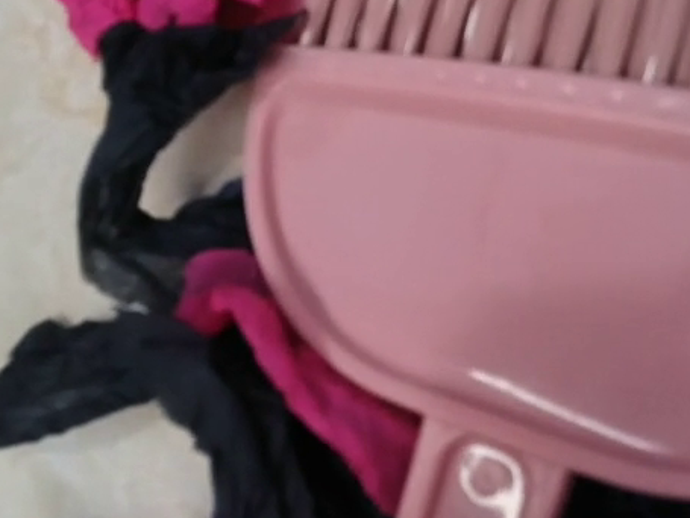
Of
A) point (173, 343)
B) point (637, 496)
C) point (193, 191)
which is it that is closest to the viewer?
point (637, 496)

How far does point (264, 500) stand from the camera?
117 mm

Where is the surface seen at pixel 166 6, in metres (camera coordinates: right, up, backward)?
(-0.032, 0.046, -0.134)

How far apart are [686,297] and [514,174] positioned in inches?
1.19

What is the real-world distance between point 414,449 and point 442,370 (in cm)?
1.3

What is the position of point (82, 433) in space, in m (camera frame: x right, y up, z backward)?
(-0.057, -0.038, -0.161)

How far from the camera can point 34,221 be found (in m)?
0.166

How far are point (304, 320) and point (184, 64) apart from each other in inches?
1.85

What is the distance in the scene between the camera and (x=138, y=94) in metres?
0.125

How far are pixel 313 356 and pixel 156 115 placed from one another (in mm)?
48

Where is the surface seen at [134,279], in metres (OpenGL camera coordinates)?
(-0.037, -0.004, -0.134)

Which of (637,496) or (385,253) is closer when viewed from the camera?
(637,496)

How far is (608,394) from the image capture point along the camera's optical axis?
0.096 m

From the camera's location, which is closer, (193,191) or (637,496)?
(637,496)

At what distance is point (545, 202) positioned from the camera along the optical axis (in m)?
0.107

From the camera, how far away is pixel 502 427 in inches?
4.13

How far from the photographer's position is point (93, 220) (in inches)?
5.22

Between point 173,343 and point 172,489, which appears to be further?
point 172,489

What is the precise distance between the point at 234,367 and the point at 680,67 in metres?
0.078

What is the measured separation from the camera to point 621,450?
95 millimetres

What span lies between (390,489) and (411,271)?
0.033 metres

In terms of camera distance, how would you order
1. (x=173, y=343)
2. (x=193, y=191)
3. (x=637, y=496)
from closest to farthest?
(x=637, y=496)
(x=173, y=343)
(x=193, y=191)

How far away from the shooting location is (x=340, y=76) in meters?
0.125
